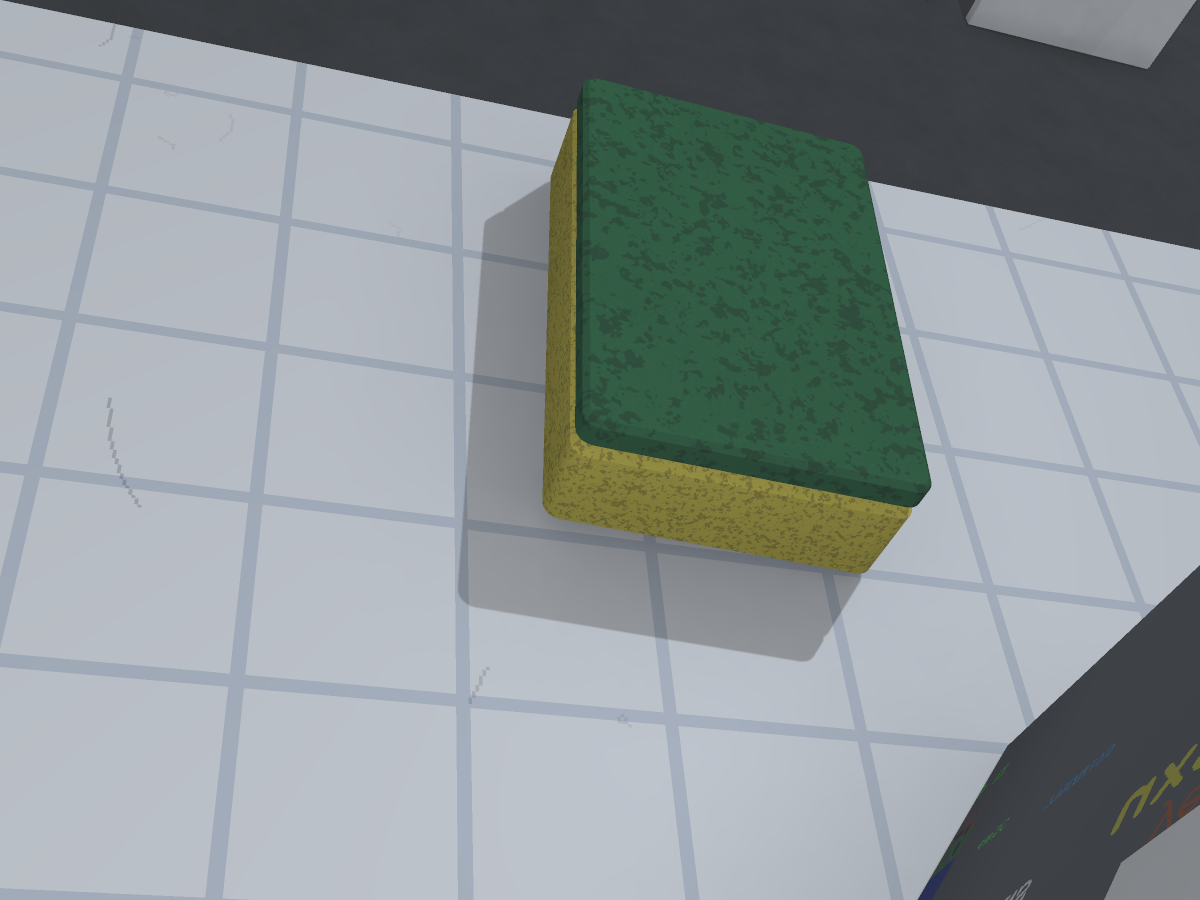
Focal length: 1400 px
Input: From the camera's point of view, how much farther is point (1098, 412) than point (809, 433)? Measure in mm.
Output: 70
Input: Could you work out the distance between the sponge at (723, 337) and point (1159, 612)? Measure in mm.
Output: 81
Input: Straight-line distance, point (875, 194) to point (809, 433)? Measure in mm.
Output: 117
Input: How much distance separates the camera from the sponge at (723, 337)? Measure in mm.
Output: 235
Input: Point (290, 518) to point (870, 405), how far? Measure in mm.
Output: 97
